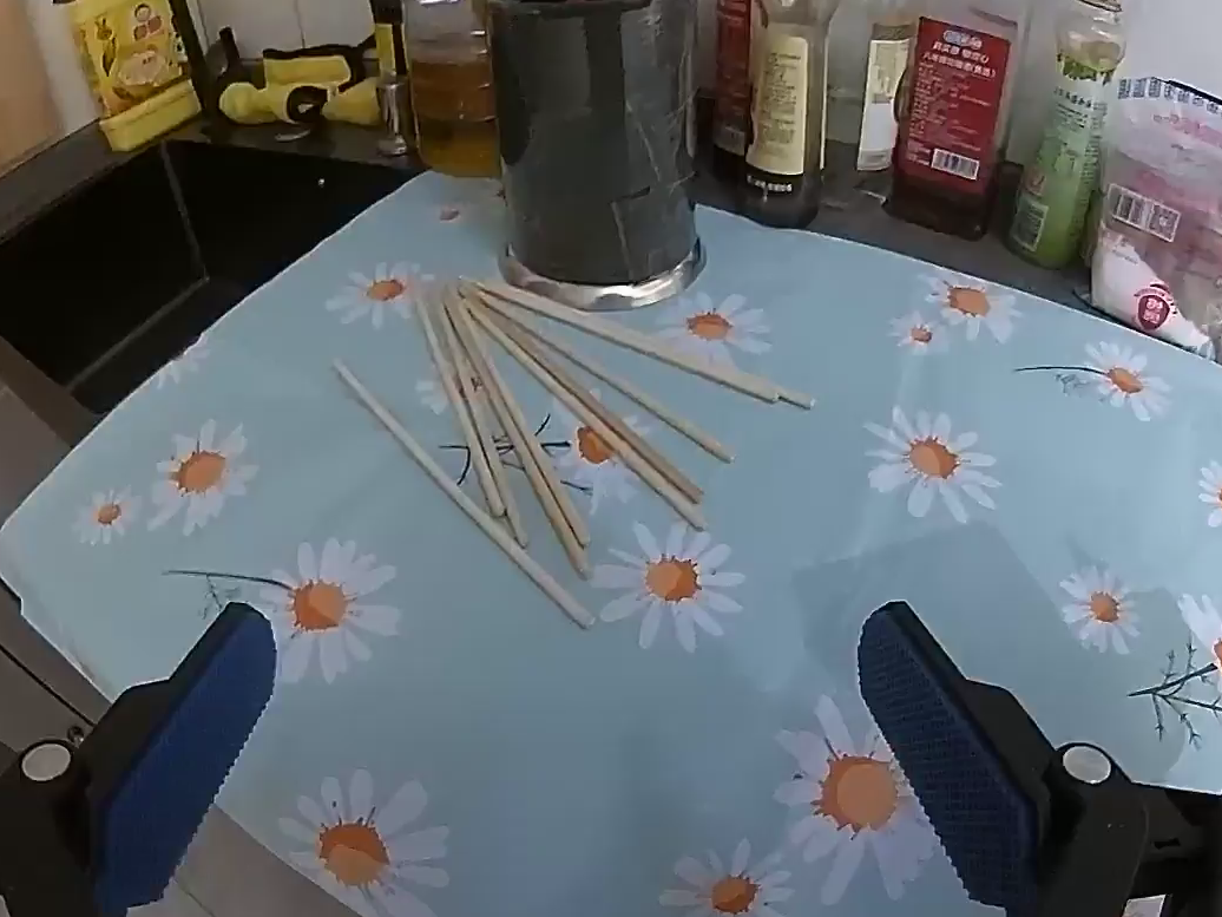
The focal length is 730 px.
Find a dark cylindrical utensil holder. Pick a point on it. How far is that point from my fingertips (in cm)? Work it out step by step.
Where the fingertips would meet: at (562, 595), depth: about 13.1 cm
Dark cylindrical utensil holder: at (595, 50), depth: about 29.5 cm
Forward = object depth - fingertip depth = 29.5 - 13.1 = 16.4 cm
Right of the fingertips: about 1.4 cm
Down from the fingertips: about -19.2 cm
Total distance = sqrt(forward^2 + right^2 + down^2) = sqrt(16.4^2 + 1.4^2 + (-19.2)^2) = 25.3 cm
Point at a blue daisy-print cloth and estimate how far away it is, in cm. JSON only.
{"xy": [659, 827], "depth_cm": 19.3}
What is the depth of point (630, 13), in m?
0.28
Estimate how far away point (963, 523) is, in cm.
26.6
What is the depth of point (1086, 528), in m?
0.26
